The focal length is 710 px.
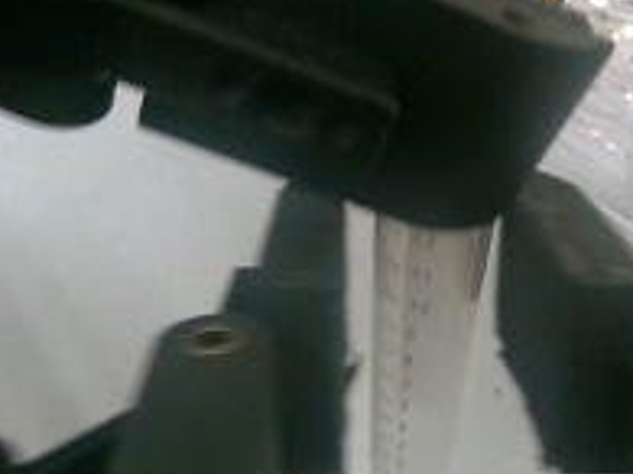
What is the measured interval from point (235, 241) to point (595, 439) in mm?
167

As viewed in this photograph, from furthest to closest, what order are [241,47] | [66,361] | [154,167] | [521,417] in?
[154,167] → [66,361] → [521,417] → [241,47]

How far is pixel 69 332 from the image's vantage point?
0.217 m

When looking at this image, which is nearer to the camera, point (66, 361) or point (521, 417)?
point (521, 417)

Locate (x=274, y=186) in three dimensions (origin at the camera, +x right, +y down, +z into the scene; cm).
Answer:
(-1.4, -1.8, 25.1)

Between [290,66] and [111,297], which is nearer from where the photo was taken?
[290,66]

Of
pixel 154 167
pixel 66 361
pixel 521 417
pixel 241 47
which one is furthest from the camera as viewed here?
pixel 154 167

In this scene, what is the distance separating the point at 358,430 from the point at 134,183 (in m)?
0.123

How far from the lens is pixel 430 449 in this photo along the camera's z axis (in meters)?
0.126

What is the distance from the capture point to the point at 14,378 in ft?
0.681

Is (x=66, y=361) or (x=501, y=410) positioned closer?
(x=501, y=410)

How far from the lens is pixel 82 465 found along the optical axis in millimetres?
67

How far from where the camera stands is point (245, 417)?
61mm

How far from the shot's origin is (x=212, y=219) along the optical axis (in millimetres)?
243

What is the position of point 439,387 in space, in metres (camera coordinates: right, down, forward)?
(0.019, 0.024, 0.109)

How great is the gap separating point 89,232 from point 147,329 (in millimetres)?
47

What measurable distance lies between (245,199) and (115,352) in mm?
68

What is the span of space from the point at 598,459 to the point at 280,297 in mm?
42

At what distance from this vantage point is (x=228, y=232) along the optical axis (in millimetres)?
238

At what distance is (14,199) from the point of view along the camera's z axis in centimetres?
25.4

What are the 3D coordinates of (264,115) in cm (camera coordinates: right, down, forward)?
(-0.4, -1.1, 6.2)

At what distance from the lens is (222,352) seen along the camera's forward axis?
0.070 m
